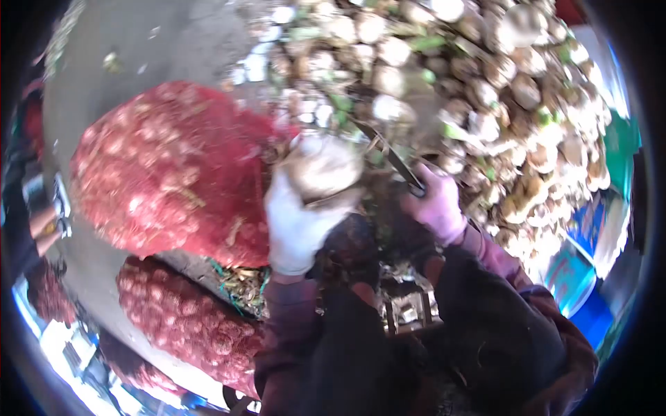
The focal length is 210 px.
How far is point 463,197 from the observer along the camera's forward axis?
0.36 metres

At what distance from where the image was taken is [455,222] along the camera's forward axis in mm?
252

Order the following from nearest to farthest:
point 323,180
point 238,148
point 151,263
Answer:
point 323,180 < point 238,148 < point 151,263

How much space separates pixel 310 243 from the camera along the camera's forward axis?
20.0 centimetres

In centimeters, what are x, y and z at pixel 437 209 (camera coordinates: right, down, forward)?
(15.1, 1.0, 25.6)

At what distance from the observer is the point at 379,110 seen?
287mm

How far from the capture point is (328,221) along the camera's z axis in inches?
7.57

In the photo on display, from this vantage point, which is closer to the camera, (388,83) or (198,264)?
(388,83)

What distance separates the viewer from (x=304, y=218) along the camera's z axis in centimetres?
19.4

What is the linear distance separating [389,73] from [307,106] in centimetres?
15.5

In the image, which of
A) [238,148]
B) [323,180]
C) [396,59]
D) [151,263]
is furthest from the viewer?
[151,263]

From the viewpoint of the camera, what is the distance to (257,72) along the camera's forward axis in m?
0.35

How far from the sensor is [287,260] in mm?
206

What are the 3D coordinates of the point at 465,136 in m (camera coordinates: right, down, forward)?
(0.187, -0.087, 0.228)

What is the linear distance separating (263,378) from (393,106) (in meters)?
0.44

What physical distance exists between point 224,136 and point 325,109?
0.22m

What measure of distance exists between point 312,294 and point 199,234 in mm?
375

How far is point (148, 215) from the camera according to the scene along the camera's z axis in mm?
338

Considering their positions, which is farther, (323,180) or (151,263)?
(151,263)

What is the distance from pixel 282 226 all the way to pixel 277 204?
0.02 meters

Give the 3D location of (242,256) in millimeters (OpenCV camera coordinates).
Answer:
(-199, 131, 475)

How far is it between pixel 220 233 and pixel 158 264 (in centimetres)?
32.5
